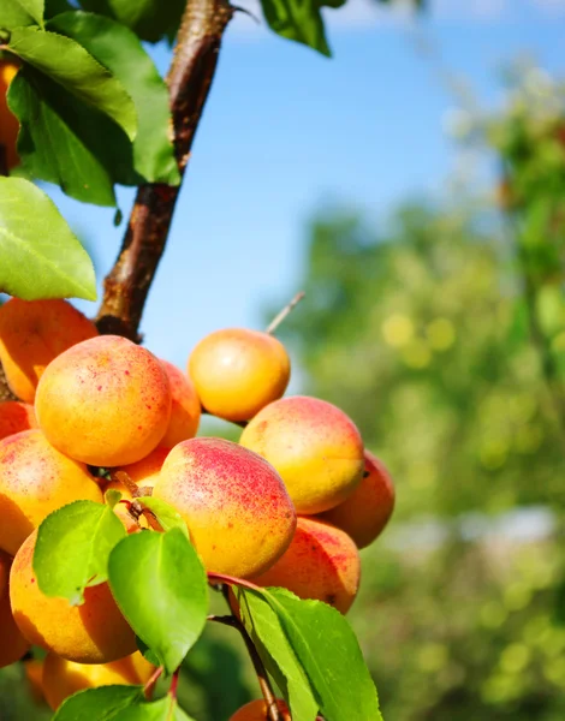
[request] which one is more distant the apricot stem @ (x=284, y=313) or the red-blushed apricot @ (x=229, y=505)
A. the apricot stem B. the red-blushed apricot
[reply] A
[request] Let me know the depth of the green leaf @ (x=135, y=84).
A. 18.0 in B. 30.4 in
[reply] A
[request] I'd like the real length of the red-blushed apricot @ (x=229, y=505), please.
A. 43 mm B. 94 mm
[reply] A
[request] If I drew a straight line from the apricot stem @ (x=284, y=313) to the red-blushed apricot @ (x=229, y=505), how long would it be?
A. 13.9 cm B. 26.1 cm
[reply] A
